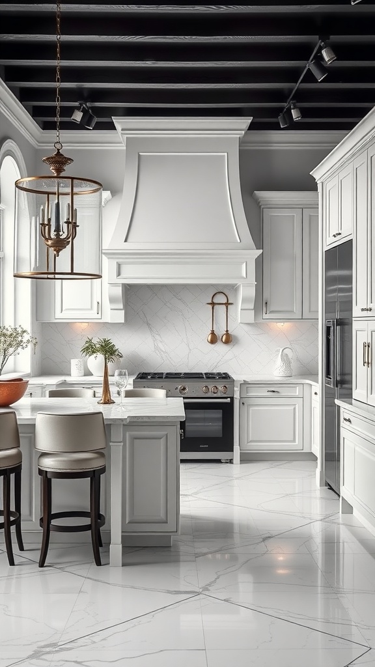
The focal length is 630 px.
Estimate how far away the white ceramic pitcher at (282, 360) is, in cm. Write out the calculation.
Edge pixels: (283, 347), (283, 377)
Real size: about 31.1 cm
Size in the image = 377 - 347 = 30 px
Distance from the camera = focal length * real size / size in the image = 630 * 31.1 / 30 = 653.1 cm
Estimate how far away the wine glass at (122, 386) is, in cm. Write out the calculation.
Edge pixels: (121, 369), (121, 404)
Real size: about 21.6 cm
Size in the image = 404 - 369 = 35 px
Distance from the camera = focal length * real size / size in the image = 630 * 21.6 / 35 = 388.8 cm
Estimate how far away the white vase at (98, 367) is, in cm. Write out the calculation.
Edge pixels: (86, 362), (121, 362)
Real size: about 34.9 cm
Size in the image = 121 - 86 = 35 px
Distance from the camera = focal length * real size / size in the image = 630 * 34.9 / 35 = 628.2 cm
